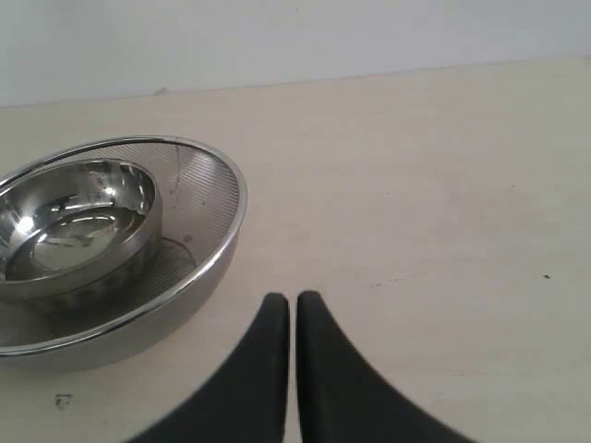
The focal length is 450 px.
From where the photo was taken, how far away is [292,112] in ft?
1.974

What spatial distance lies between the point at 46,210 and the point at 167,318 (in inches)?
7.18

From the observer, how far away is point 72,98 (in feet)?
2.275

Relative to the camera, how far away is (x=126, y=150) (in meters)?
0.406

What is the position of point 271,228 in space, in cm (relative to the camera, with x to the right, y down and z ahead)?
(-2.0, 2.5, 41.0)

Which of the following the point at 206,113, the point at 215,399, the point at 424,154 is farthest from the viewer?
the point at 206,113

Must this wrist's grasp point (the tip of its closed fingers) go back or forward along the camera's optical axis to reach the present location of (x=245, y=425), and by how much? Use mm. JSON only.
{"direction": "back", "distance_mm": 59}

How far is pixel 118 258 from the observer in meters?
0.304

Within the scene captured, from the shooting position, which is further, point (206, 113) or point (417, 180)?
point (206, 113)

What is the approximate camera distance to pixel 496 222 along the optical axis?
390mm

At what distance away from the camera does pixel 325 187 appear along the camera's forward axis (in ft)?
1.489

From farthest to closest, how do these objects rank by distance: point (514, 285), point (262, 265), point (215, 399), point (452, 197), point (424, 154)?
point (424, 154)
point (452, 197)
point (262, 265)
point (514, 285)
point (215, 399)

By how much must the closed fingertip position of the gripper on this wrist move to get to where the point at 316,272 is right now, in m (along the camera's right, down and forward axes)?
(0.018, 0.025, 0.241)

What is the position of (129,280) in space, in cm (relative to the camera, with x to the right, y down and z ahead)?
(-11.7, 5.6, 32.4)

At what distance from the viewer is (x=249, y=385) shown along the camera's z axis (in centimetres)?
7.3

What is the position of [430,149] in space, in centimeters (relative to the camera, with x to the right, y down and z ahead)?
(14.8, -5.6, 49.5)

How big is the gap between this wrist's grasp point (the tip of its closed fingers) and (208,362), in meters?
0.208

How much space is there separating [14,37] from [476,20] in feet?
2.085

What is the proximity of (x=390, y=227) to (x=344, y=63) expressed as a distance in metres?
0.349

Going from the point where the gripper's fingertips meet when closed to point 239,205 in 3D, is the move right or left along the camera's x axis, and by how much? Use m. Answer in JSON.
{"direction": "left", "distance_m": 0.037}

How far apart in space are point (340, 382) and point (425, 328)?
25.8cm

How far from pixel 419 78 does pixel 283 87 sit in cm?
19.7

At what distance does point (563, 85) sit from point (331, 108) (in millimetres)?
299

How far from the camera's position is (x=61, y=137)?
1.959 ft

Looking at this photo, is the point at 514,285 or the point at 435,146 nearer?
the point at 514,285

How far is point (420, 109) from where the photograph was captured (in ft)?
1.884

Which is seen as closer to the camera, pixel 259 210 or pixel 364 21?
pixel 259 210
